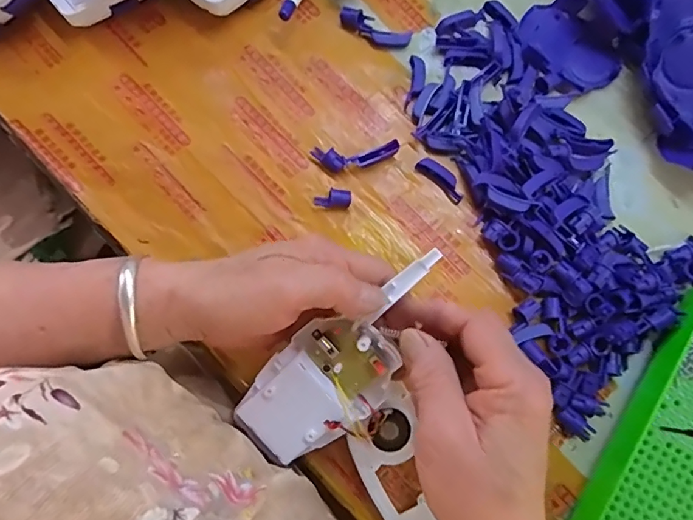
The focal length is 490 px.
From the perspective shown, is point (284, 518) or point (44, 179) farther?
point (44, 179)

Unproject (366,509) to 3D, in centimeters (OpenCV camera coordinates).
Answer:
(1.4, 16.7, 32.4)

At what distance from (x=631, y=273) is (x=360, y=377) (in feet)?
0.692

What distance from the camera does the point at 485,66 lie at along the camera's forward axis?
1.264 ft

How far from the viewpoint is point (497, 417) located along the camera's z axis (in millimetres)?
225

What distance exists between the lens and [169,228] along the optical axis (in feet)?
1.180

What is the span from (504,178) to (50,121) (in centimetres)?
35.0

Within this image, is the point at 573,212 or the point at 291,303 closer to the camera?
the point at 291,303

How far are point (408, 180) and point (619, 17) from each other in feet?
0.666

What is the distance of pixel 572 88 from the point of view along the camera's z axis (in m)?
0.383

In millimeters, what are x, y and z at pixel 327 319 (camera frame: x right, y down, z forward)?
(-12, 36, 293)

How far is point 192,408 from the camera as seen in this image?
289mm

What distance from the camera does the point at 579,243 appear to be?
0.350 meters

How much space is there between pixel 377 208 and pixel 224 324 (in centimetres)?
15.8

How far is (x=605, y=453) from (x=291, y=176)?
293 mm

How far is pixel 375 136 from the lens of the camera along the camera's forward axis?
38.2cm

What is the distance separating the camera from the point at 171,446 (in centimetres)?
25.8

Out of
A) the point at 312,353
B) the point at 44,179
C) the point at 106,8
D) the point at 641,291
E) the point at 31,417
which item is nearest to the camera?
the point at 31,417

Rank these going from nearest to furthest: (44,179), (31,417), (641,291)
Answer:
(31,417) < (641,291) < (44,179)

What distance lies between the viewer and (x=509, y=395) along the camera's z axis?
0.743 ft

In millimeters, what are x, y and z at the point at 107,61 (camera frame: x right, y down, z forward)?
(-192, -160, 391)

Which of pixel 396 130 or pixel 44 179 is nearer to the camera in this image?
pixel 396 130

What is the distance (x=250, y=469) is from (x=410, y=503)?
0.379ft
